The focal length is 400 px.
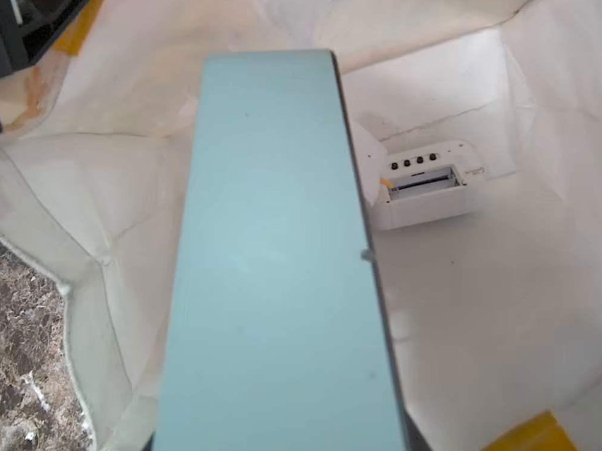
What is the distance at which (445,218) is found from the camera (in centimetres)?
31.0

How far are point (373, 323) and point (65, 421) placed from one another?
1.147 feet

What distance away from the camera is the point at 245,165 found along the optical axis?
0.320 feet

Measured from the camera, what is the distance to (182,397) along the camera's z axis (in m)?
0.072

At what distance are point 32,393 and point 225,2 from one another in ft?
1.121

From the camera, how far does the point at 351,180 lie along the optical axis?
95 mm

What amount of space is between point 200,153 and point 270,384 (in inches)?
2.06

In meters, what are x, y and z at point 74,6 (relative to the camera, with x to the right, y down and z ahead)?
(-0.083, -0.074, 0.137)

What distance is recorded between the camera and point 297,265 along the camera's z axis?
85 millimetres

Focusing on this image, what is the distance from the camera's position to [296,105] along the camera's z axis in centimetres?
10.7

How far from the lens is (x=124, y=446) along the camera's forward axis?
16.6cm

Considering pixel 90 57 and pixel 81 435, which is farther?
pixel 81 435

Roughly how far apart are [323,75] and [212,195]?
0.048 metres

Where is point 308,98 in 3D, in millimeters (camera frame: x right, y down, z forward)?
(2, -33, 108)

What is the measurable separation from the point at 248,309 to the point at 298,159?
3.7 cm

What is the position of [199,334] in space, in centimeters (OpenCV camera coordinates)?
(-1.9, 1.9, 7.7)

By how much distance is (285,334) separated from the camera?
79mm

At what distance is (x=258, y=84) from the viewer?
0.111m

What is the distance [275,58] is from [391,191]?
0.208m
